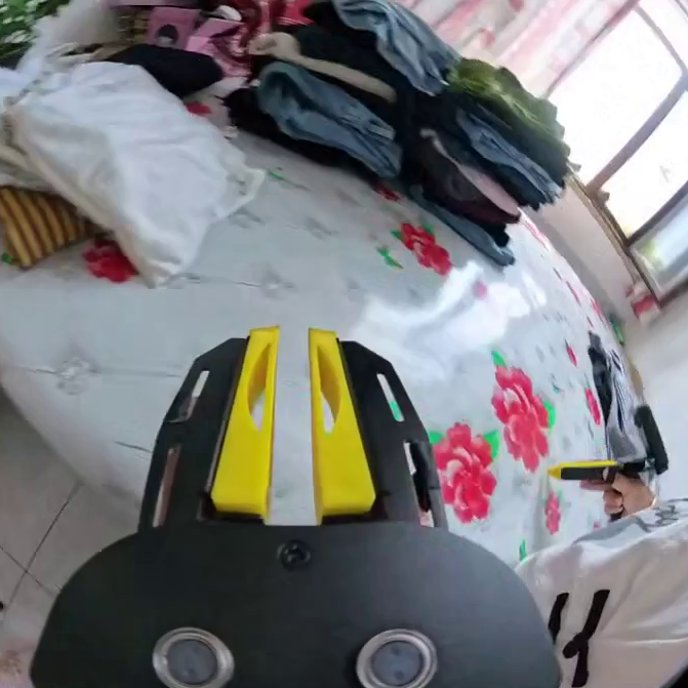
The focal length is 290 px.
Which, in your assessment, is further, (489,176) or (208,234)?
(489,176)

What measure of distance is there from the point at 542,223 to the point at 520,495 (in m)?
1.89

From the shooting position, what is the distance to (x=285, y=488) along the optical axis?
0.848 ft

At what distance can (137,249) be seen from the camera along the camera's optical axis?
0.832 ft

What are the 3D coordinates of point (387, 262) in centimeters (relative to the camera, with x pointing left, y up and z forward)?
(-7.9, 14.3, 50.2)

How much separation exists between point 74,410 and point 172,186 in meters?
0.28

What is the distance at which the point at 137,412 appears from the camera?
0.725 ft

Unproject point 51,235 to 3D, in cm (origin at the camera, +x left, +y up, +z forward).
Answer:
(33.1, 12.3, 20.3)

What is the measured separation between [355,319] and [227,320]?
175 millimetres

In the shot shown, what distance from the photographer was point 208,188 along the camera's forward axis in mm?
335

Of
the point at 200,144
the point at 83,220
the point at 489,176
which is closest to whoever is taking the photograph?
the point at 83,220

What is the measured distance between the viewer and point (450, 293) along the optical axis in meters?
0.56

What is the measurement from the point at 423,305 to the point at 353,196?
0.926ft

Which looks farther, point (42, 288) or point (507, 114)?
point (507, 114)

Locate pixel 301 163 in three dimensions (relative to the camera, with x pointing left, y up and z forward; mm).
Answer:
(81, 392, 549)

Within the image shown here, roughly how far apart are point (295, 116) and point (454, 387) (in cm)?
57.7

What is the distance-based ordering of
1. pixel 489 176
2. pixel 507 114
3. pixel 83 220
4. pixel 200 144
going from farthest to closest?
pixel 489 176
pixel 507 114
pixel 200 144
pixel 83 220

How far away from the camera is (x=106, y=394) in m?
0.21

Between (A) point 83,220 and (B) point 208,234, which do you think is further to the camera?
(B) point 208,234

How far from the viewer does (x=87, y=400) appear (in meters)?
0.20

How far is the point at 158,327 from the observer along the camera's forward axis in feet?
0.87

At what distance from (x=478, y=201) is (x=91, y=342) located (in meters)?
0.84

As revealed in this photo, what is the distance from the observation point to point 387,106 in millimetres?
513
